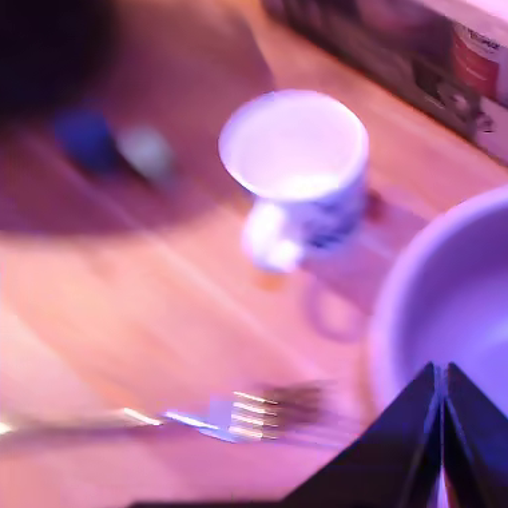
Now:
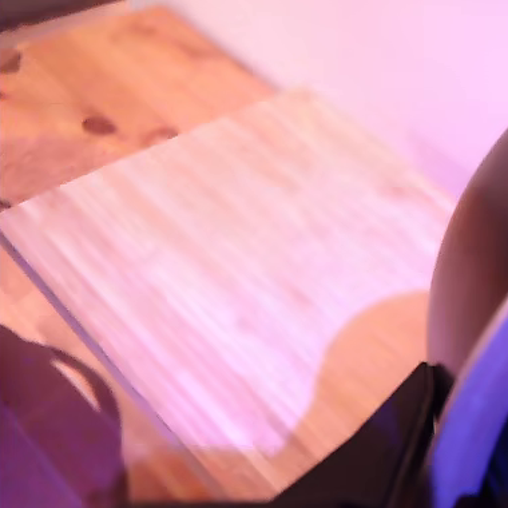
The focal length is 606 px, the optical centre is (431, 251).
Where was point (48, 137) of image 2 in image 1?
out of view
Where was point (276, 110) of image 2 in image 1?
out of view
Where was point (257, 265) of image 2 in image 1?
out of view
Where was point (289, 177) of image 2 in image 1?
out of view
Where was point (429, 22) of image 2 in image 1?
out of view
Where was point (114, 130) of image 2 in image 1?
out of view
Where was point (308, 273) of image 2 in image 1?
out of view
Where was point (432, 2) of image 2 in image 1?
out of view
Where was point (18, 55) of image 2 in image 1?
out of view
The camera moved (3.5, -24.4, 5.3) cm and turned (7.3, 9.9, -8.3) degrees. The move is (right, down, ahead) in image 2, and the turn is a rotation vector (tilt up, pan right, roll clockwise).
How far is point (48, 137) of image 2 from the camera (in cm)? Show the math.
Match in image 1: out of view, so can't triangulate
Depth by eye ≈ 61.3 cm
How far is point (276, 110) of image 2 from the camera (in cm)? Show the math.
Match in image 1: out of view, so can't triangulate
Depth by eye ≈ 54.9 cm
